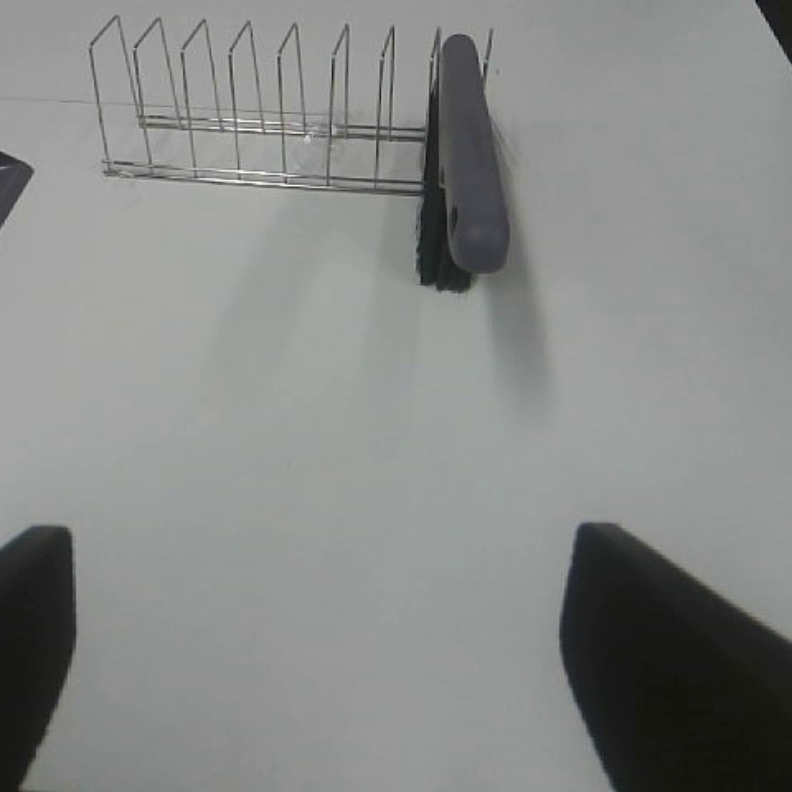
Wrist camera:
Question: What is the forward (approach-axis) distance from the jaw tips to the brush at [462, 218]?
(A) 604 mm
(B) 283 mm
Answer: B

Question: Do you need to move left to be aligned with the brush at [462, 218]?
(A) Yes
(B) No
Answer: B

